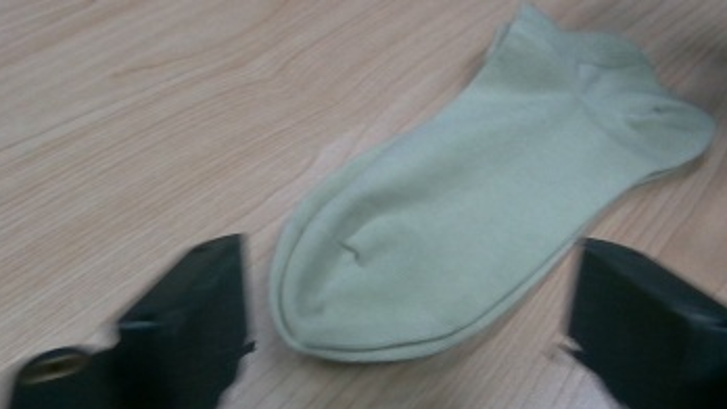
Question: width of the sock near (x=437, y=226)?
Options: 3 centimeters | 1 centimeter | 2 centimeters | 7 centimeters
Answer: 7 centimeters

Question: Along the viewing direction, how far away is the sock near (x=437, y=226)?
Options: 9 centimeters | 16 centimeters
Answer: 16 centimeters

